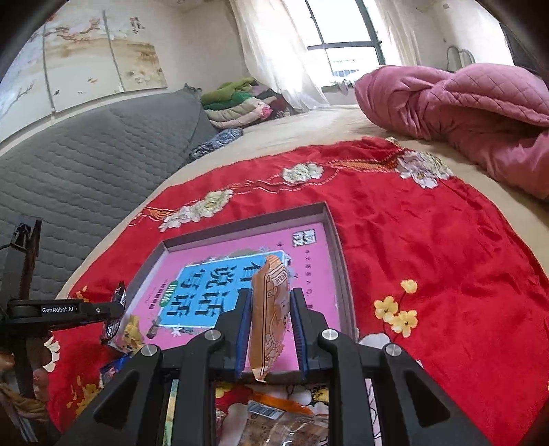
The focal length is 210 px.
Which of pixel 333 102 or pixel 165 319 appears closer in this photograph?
pixel 165 319

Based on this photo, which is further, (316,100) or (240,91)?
(316,100)

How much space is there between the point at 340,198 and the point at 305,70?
97.09 inches

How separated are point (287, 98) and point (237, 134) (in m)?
1.32

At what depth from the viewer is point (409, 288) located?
165 millimetres

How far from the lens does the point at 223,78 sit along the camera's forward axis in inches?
79.68

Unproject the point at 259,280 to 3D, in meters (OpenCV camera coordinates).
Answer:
(-0.007, 0.022, 0.112)

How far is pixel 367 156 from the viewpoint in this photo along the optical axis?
1.306ft

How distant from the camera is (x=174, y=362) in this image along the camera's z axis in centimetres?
6.3

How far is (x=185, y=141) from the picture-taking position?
4.011ft

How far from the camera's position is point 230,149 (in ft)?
3.37

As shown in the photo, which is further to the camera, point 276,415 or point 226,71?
point 226,71

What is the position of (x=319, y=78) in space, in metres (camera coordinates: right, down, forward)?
(0.652, -2.211, 2.202)

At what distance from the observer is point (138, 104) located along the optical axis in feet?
2.85

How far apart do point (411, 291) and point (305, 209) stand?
0.603 ft

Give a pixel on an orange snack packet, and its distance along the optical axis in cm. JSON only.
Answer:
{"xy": [269, 316], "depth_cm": 10.9}

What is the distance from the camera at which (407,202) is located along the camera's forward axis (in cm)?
26.9

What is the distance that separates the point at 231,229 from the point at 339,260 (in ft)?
0.60
